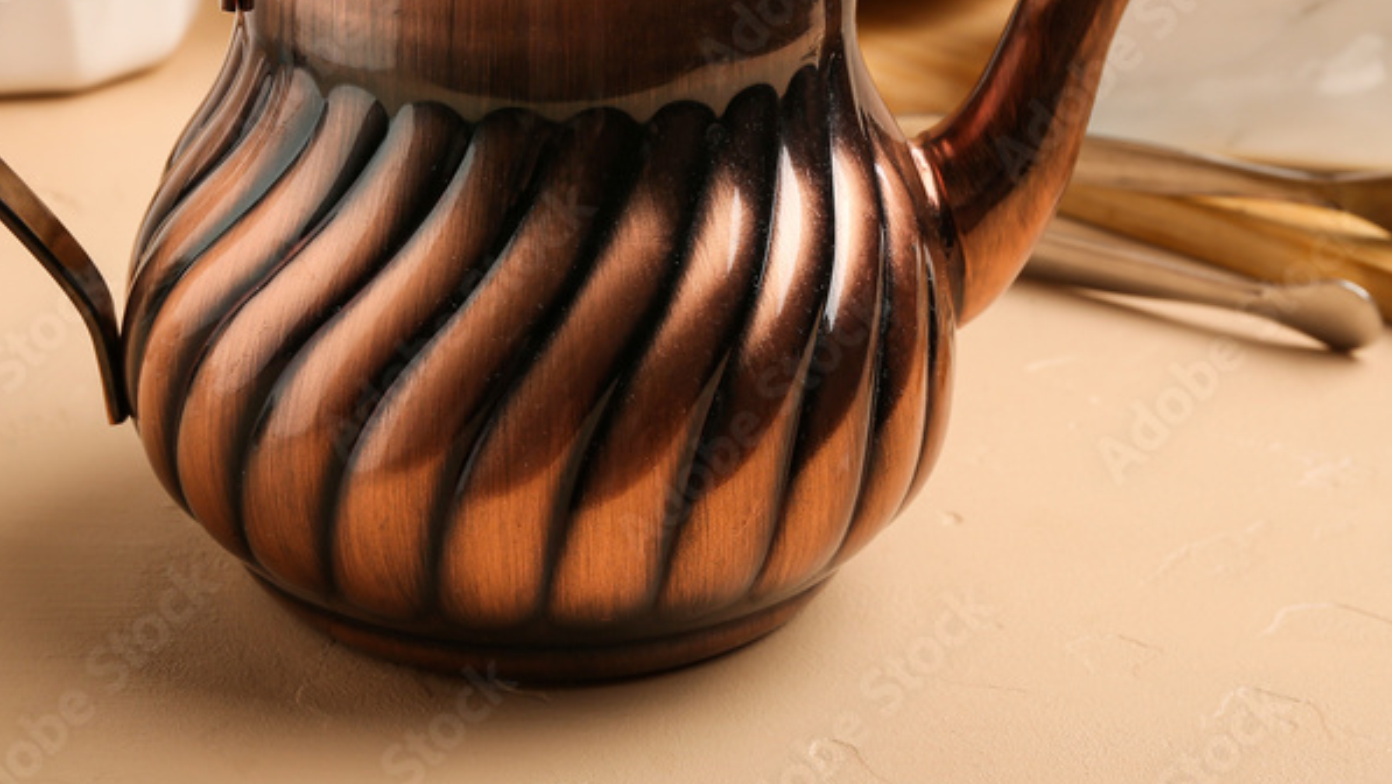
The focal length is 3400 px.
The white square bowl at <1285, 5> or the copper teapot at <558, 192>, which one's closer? The copper teapot.
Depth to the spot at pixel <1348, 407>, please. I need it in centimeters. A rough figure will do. ~58 centimeters.
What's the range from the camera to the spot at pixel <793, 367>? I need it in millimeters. ~480 millimeters.
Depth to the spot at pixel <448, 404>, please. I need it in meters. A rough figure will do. ~0.47 meters.
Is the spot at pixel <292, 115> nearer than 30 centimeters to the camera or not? No.
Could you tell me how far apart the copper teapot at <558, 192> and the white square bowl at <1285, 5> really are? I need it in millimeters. ~200 millimeters.
